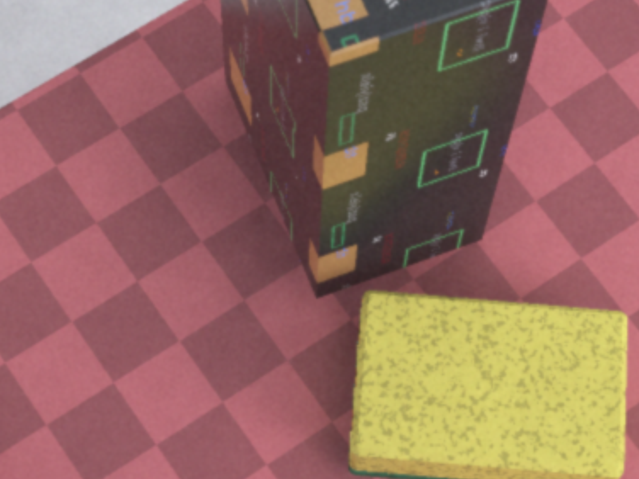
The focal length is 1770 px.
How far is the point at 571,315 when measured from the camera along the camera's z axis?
590 mm

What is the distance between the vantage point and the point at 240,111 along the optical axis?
641 millimetres

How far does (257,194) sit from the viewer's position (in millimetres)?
635

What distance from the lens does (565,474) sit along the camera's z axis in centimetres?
57.3

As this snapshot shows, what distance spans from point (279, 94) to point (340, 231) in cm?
5.1

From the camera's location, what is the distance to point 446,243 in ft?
2.029

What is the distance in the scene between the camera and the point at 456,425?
1.884 ft

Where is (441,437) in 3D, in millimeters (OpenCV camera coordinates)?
(39, 64, 573)

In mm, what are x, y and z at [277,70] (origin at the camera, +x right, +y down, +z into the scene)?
(-13, -51, 540)

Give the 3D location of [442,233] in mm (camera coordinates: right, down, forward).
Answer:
(42, -2, 608)

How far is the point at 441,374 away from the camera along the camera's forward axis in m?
0.581

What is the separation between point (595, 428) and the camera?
57.5 centimetres

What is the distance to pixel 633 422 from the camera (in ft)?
1.983
